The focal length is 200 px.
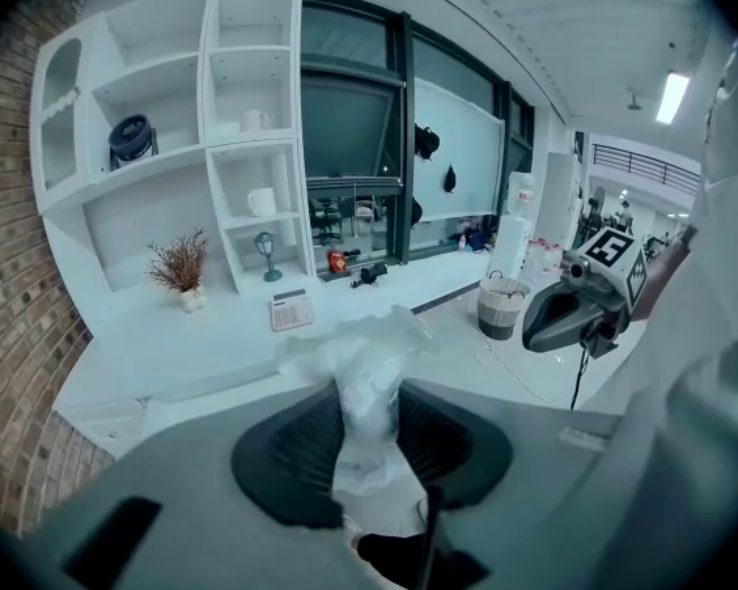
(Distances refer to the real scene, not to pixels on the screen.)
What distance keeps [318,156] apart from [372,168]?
429mm

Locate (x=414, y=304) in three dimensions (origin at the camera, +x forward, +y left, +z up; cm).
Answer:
(169.2, -39.1, -8.0)

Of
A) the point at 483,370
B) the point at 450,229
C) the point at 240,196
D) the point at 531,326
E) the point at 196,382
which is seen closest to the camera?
the point at 531,326

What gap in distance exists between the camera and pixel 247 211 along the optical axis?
2.531 ft

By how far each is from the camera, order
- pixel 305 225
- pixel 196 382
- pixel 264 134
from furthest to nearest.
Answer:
pixel 305 225
pixel 264 134
pixel 196 382

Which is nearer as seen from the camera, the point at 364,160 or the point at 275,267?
the point at 275,267

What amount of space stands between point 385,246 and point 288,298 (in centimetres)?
140.0

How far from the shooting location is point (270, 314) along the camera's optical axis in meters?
0.55

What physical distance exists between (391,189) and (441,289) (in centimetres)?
101.0

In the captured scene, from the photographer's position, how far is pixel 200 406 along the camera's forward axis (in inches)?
15.41

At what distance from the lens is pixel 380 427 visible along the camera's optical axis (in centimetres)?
10.3

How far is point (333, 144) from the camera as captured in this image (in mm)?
1111

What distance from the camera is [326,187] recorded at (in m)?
1.15

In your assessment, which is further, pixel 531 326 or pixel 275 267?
pixel 275 267

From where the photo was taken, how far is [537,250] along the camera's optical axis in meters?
2.26

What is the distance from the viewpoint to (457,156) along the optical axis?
5.321 feet

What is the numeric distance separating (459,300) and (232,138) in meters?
2.12

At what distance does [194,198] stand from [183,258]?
0.35 m

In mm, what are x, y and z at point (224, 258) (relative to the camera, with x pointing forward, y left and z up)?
(758, 653, 164)

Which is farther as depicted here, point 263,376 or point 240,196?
point 240,196

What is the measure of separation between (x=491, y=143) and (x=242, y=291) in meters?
2.83

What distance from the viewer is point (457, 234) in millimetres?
2213

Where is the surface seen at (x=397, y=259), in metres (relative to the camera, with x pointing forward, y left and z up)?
(1.794, -0.261, 0.325)
